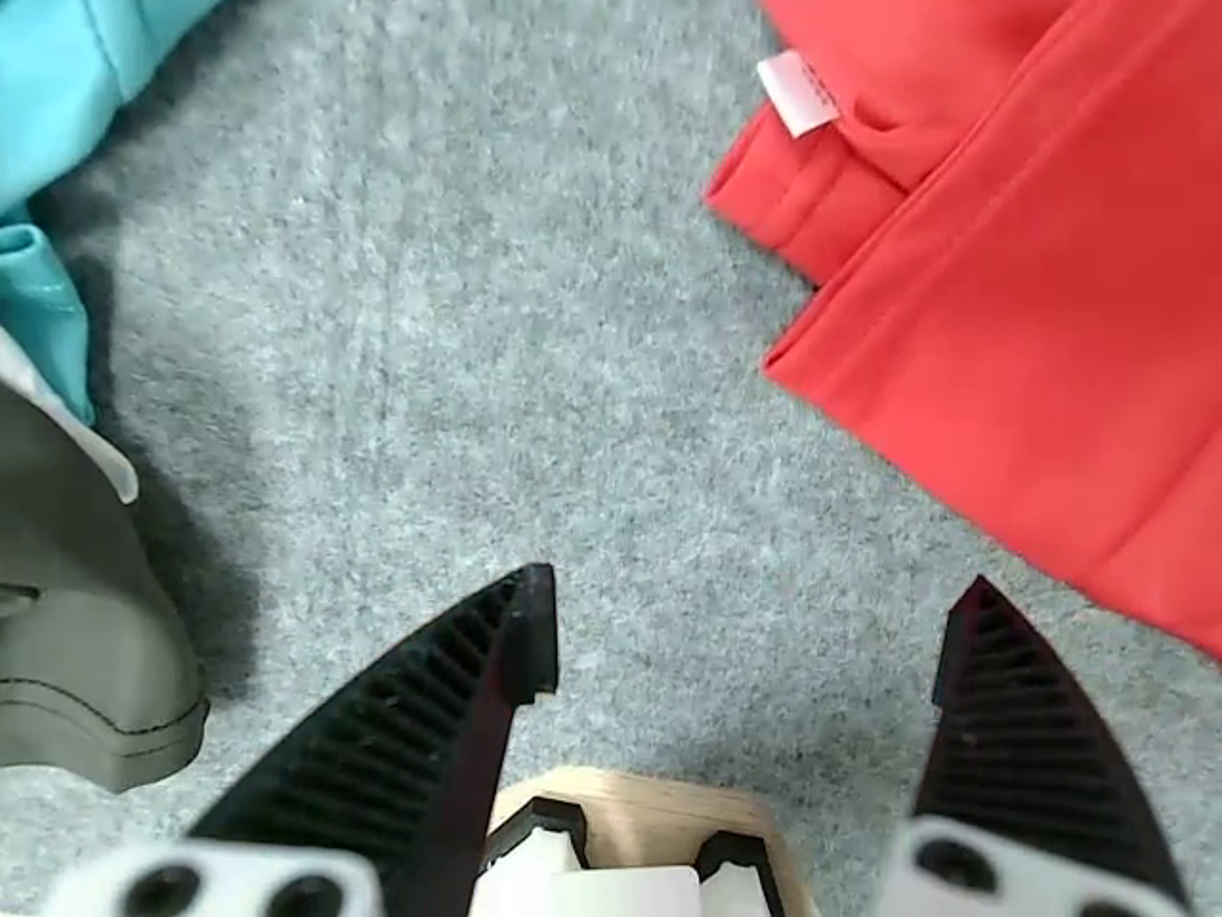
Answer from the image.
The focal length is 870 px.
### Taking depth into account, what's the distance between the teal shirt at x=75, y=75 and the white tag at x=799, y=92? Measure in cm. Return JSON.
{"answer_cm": 13.0}

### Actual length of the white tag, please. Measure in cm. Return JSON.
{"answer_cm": 1.6}

